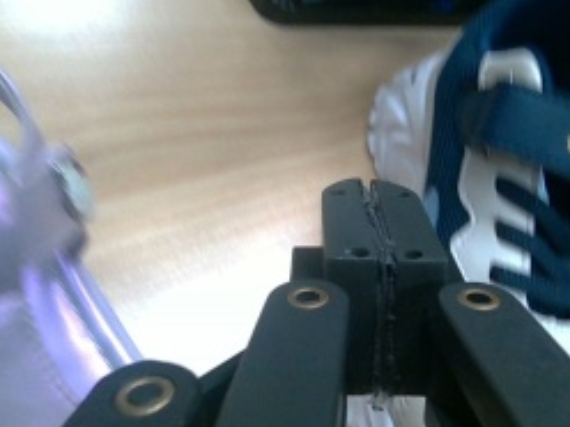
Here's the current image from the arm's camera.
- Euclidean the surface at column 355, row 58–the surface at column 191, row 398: 25.4 cm
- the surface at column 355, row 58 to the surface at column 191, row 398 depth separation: 22.3 cm
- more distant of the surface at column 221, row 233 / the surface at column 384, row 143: the surface at column 384, row 143
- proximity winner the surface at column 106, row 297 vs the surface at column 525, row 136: the surface at column 525, row 136
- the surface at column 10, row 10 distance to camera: 21.6 cm
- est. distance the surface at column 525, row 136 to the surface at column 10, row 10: 20.5 cm
